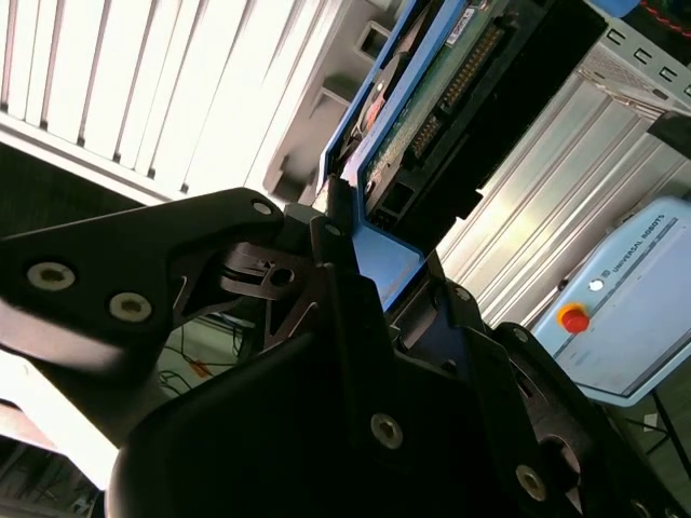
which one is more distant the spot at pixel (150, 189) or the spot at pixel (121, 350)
spot at pixel (150, 189)
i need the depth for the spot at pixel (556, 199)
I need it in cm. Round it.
49
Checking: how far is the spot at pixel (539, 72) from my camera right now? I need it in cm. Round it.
11
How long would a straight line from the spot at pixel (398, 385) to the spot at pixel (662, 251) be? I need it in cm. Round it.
54
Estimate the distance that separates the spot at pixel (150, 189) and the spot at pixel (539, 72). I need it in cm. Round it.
47
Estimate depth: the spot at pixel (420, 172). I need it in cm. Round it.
13
